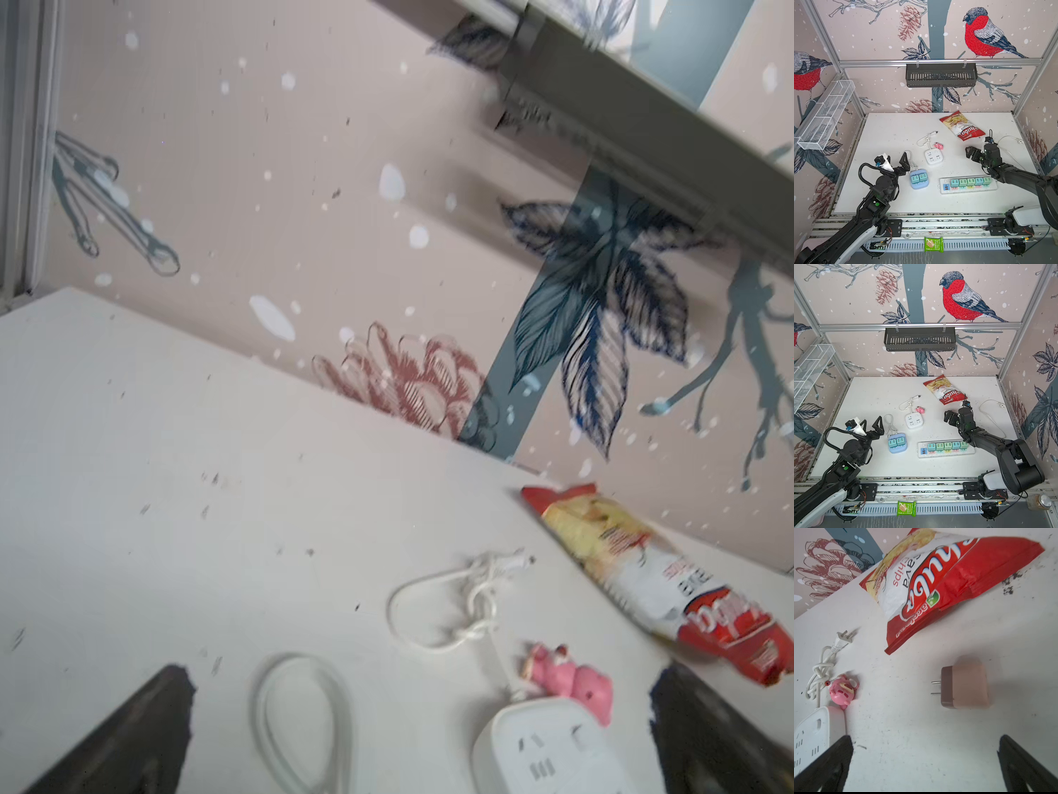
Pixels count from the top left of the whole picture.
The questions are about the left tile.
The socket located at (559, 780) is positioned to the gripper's right.
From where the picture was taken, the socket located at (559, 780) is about 28.0 centimetres away.
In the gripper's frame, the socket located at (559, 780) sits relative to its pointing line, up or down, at 21.7 centimetres down.
